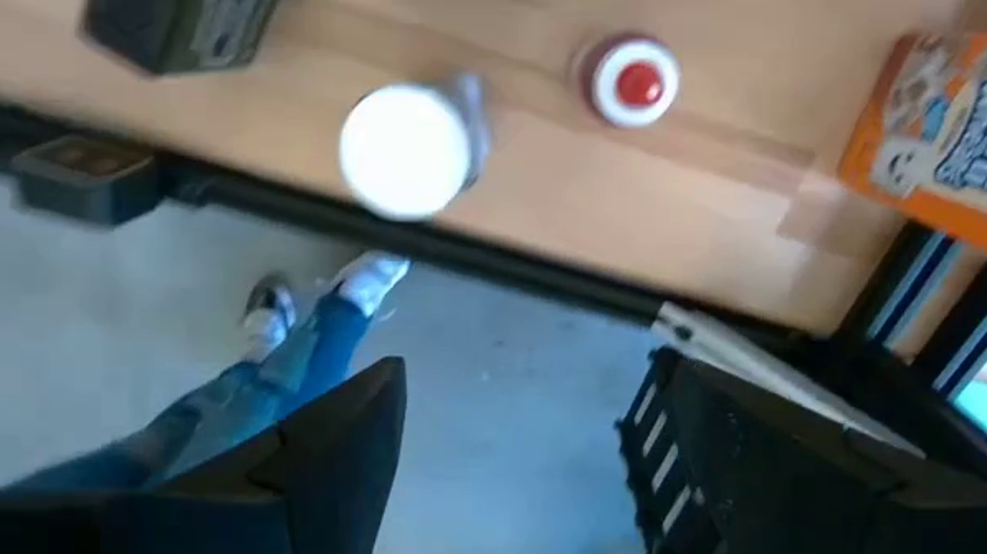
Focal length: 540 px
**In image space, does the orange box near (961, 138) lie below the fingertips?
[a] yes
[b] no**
b

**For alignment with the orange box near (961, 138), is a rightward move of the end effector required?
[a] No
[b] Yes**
b

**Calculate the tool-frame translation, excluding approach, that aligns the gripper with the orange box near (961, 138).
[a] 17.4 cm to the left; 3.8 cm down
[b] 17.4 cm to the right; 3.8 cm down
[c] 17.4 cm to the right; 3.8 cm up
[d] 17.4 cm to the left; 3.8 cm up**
c

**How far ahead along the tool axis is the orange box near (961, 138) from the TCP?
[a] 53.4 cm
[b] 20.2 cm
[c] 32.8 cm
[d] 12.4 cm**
d

